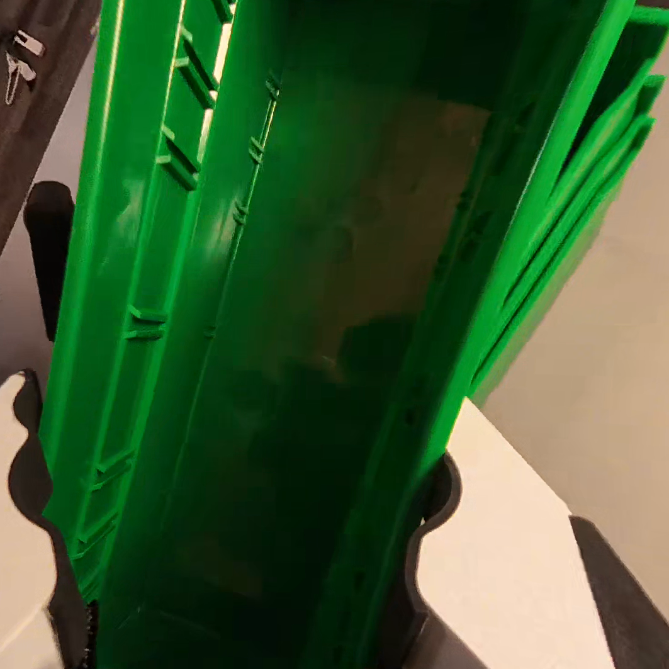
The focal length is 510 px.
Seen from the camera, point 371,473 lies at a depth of 7.3 inches.
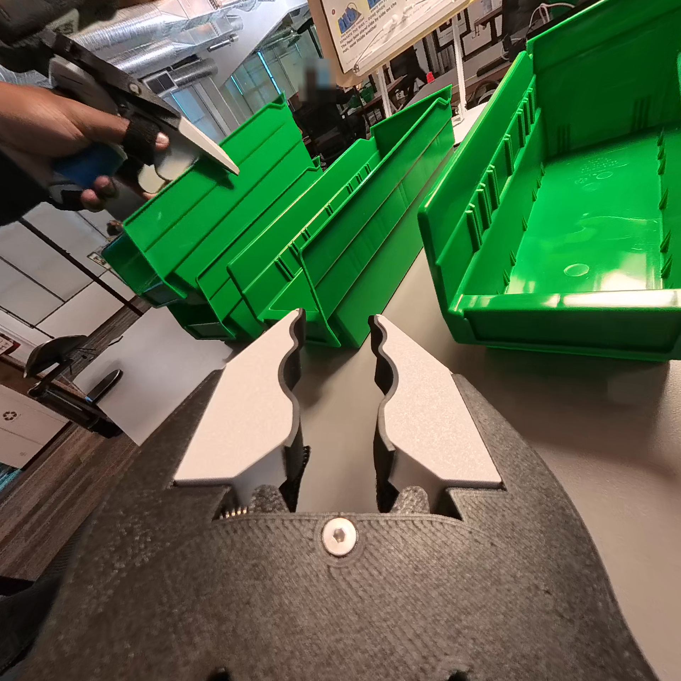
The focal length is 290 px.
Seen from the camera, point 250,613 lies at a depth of 1.6 inches.
